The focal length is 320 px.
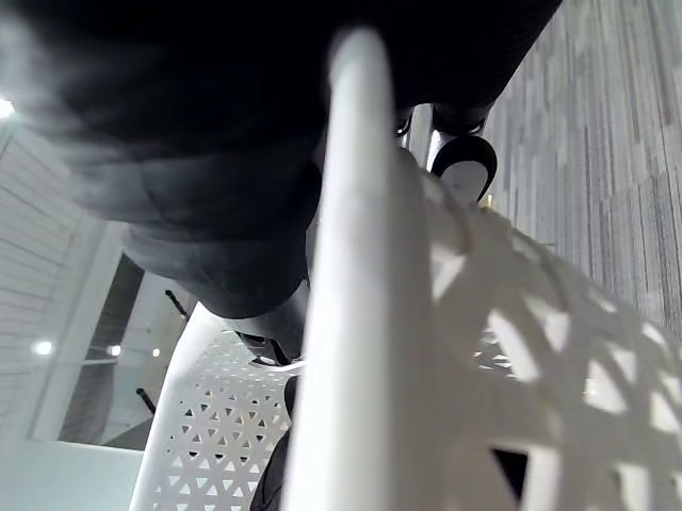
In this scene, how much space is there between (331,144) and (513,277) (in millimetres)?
67

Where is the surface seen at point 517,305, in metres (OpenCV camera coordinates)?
(0.051, 0.011, 0.089)

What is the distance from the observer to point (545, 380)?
0.085 m

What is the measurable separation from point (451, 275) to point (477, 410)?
32 mm

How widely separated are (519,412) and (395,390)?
0.052 meters

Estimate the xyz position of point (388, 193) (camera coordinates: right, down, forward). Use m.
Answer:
(0.009, -0.012, 0.053)

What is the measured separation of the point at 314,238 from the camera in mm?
85

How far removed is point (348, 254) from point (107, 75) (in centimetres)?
3.7

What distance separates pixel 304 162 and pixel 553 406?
8.8 centimetres

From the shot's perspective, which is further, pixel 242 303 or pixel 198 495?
pixel 198 495

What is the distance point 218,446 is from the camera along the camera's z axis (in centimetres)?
19.3

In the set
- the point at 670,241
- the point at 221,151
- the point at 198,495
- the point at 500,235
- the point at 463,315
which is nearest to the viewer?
the point at 221,151

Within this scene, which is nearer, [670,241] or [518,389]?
[518,389]

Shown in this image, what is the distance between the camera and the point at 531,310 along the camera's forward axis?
0.092m

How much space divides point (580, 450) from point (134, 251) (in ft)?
0.388

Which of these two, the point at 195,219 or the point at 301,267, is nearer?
the point at 195,219

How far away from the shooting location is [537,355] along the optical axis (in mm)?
88

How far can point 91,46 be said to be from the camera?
0.109 ft

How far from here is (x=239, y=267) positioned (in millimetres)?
68

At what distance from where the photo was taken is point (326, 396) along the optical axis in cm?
4.4

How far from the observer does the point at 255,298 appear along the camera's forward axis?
79 mm

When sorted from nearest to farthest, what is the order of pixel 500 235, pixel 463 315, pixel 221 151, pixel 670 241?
pixel 221 151 → pixel 463 315 → pixel 500 235 → pixel 670 241

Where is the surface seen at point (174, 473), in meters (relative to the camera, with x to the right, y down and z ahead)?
(-0.093, 0.122, 0.187)
